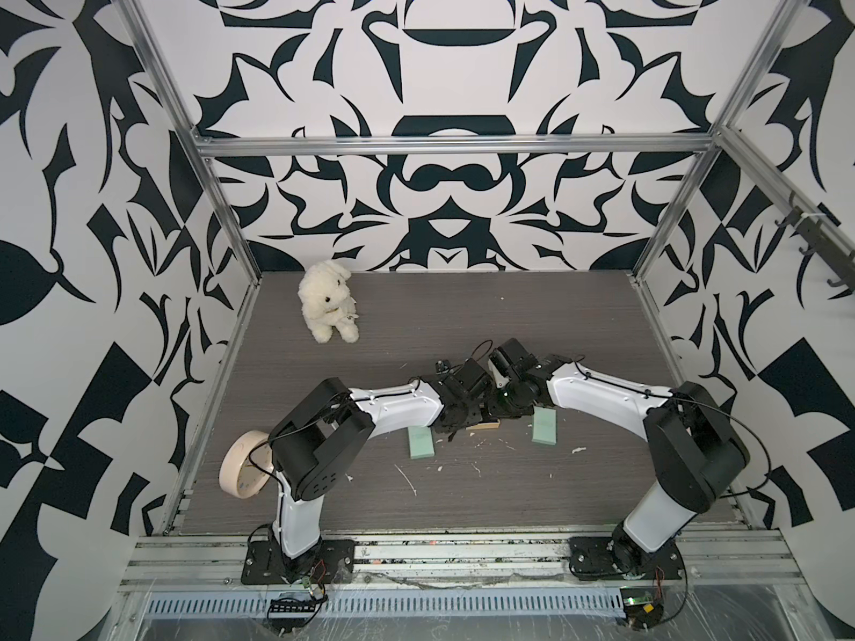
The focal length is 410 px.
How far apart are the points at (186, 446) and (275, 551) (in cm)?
43.3
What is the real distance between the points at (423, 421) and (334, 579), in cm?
36.4
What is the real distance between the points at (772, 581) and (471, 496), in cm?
55.6
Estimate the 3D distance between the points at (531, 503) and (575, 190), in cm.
76.6
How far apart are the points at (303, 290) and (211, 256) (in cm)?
31.4
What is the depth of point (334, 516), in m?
0.82
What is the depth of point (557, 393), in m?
0.64
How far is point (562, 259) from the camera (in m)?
1.24
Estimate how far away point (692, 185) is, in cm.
101.4
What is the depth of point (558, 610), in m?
0.71
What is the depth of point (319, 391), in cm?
52.1
